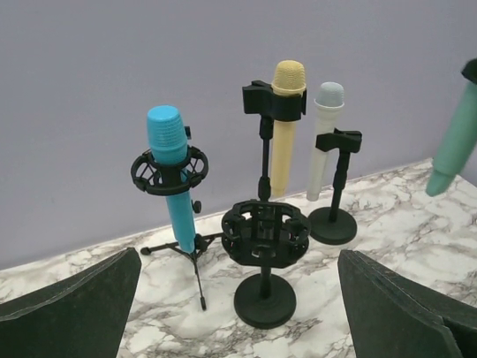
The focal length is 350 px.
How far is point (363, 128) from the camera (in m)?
0.814
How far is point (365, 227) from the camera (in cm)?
76.0
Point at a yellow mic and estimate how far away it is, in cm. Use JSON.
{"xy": [290, 83], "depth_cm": 49.2}
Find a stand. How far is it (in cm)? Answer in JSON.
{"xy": [266, 233], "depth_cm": 43.7}
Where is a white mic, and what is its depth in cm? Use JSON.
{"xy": [329, 102], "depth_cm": 57.2}
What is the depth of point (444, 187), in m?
0.379
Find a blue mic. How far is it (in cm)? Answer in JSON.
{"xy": [166, 128], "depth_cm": 38.8}
